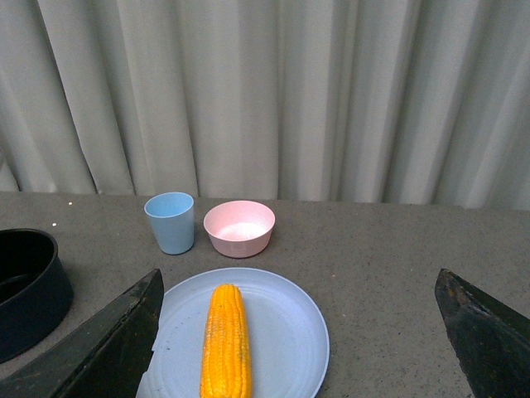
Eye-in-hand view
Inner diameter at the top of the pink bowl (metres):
0.113
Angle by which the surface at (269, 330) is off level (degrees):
2
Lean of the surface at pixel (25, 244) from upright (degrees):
5
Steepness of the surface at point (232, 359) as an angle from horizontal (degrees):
19
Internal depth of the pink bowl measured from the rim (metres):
0.041
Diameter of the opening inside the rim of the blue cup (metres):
0.072
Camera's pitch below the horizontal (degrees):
29
